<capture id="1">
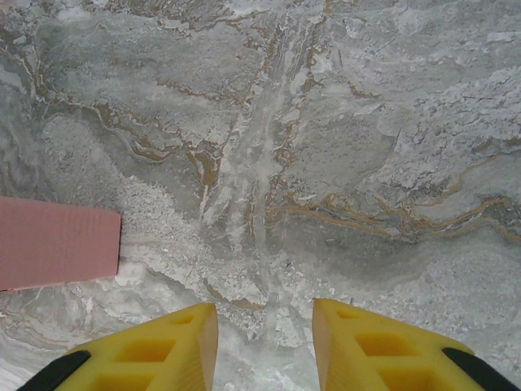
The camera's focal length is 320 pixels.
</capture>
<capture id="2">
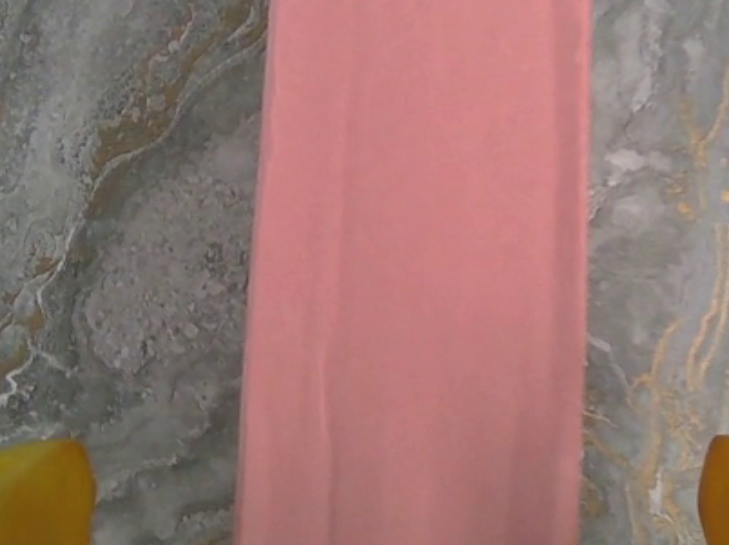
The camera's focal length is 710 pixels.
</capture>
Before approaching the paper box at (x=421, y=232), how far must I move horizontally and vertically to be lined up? right by 0.3cm and up by 3.3cm
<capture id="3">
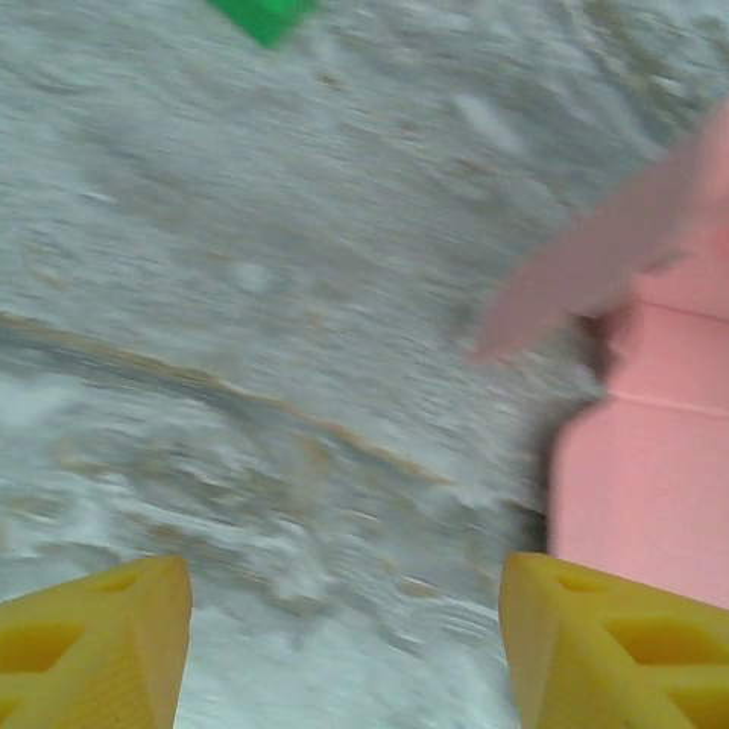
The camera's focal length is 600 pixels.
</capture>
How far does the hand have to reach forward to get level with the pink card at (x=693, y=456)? 12.2cm
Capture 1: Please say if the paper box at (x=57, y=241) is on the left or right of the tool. left
